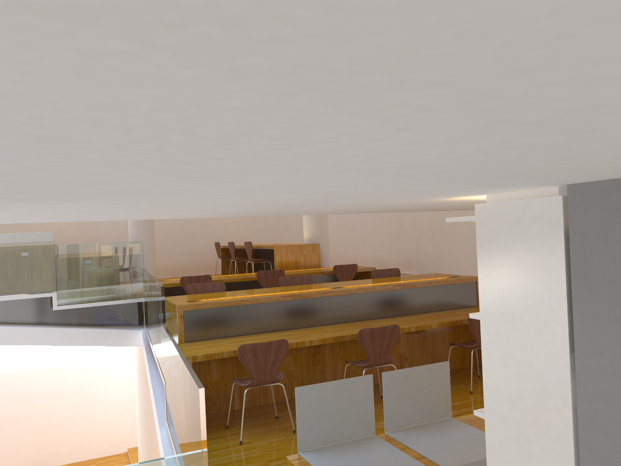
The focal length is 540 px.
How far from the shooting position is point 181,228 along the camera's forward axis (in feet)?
36.7

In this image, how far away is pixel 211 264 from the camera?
11.4 m

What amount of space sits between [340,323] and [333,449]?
2.28 metres

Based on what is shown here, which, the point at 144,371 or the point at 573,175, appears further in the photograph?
the point at 144,371

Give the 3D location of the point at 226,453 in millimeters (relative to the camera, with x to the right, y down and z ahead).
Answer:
(-565, 1482, 3615)

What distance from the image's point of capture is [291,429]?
13.1 ft

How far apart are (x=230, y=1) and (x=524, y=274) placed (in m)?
1.54

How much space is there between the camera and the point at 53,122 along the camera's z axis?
45 cm

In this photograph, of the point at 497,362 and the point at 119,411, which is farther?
the point at 119,411

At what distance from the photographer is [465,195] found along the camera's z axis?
1.72 metres

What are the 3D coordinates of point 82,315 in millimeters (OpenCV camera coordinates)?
(-3030, 1101, 7155)

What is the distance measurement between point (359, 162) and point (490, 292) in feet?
3.64

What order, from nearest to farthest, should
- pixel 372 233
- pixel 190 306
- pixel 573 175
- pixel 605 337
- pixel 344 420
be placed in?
pixel 573 175 → pixel 605 337 → pixel 344 420 → pixel 190 306 → pixel 372 233

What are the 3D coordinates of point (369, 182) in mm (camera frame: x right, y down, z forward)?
(125, -106, 1134)

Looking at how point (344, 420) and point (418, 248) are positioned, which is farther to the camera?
point (418, 248)

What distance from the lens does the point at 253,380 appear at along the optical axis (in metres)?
3.85

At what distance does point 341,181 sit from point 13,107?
2.39 feet

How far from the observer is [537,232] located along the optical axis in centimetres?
155

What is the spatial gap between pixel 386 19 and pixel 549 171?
910 millimetres

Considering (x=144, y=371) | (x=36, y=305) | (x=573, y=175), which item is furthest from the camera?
(x=144, y=371)

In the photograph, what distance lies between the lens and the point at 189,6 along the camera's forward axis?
0.24 meters

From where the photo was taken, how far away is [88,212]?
1708 millimetres

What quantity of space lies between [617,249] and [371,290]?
12.7 ft
